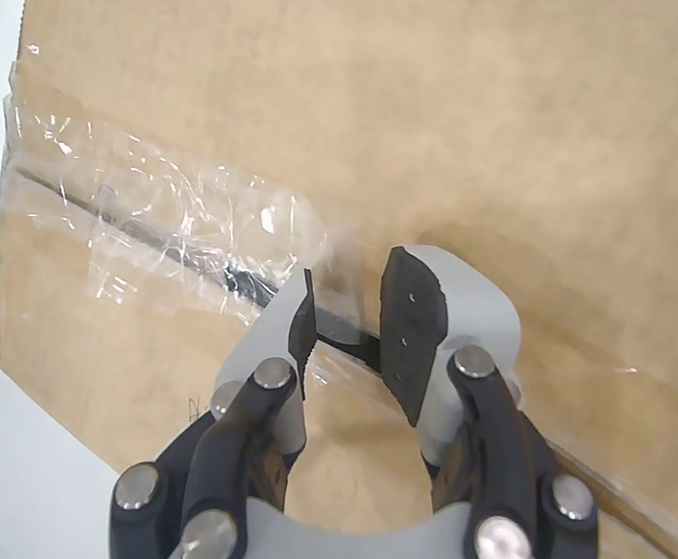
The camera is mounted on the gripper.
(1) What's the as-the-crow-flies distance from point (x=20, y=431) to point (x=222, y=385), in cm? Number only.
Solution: 216.4
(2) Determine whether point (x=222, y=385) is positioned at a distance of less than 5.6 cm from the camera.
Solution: no
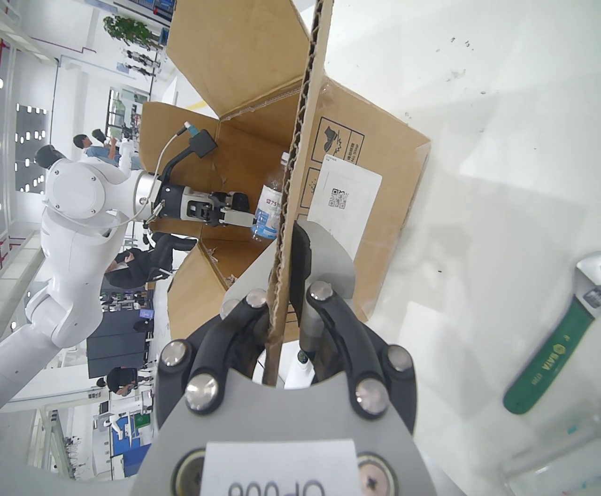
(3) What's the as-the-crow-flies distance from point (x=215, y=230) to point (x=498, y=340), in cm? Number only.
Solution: 44.4
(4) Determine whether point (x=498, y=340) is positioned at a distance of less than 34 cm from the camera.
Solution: yes
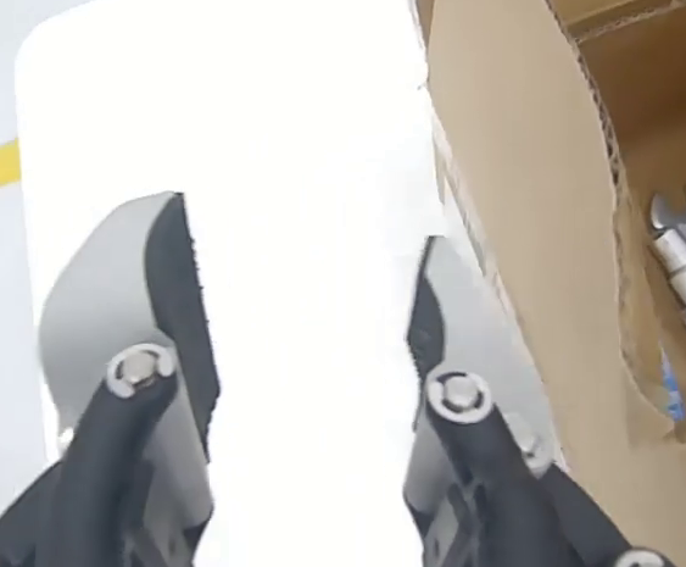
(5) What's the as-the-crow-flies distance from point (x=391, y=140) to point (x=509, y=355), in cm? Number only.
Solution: 35.0
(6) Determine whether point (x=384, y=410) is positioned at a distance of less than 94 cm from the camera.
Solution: yes
